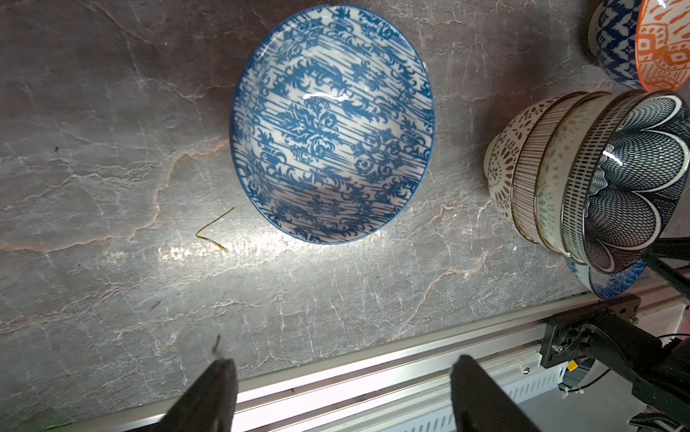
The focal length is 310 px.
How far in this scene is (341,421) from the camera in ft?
1.023

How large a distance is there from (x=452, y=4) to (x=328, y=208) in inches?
6.80

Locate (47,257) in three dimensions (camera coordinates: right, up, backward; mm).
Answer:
(-170, -22, -177)

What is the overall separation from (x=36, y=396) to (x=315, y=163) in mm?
221

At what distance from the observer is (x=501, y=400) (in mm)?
78

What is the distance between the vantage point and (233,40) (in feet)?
0.586

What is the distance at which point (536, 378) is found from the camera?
0.439 metres

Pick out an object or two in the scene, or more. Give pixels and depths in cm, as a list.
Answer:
- scroll-patterned blue bowl (332, 123): 20.9 cm

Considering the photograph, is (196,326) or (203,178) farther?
(196,326)

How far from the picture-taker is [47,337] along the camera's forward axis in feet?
0.622

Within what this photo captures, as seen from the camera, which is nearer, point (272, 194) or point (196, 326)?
point (272, 194)

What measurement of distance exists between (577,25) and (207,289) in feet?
1.264

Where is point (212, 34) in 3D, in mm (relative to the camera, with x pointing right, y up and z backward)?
(-77, 99, -173)

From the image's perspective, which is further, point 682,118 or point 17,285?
point 682,118

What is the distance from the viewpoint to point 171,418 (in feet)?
0.239

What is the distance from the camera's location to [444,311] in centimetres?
32.7

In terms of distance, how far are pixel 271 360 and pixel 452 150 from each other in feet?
0.735

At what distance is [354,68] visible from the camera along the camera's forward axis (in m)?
0.191
